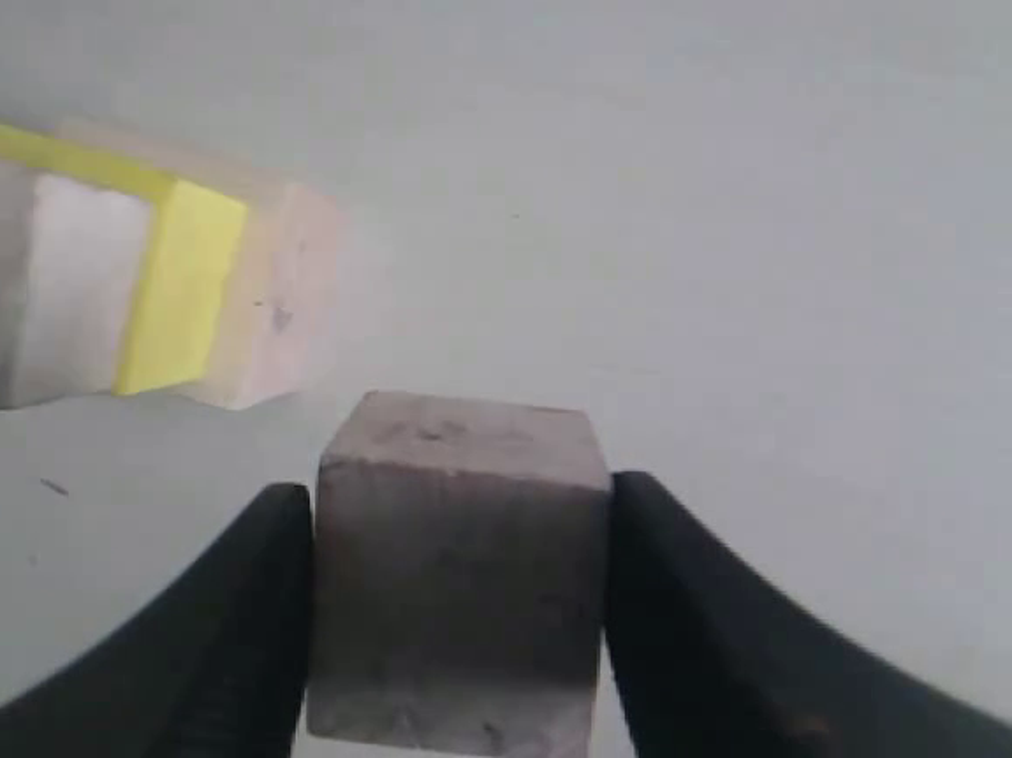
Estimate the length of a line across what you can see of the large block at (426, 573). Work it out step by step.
Physical size: about 3.5 cm
Edges: (317, 565), (603, 586)
Size in pixels = sqrt((603 - 317)^2 + (586 - 565)^2) = 287 px
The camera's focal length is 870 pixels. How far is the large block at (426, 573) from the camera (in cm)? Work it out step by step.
Distance = focal length * physical size / size in pixels = 870 * 3.5 / 287 = 10.6 cm
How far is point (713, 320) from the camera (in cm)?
34.3
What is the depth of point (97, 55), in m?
0.365
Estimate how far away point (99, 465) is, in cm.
36.8
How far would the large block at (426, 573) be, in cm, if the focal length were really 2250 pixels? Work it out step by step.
Distance = focal length * physical size / size in pixels = 2250 * 3.5 / 287 = 27.4 cm
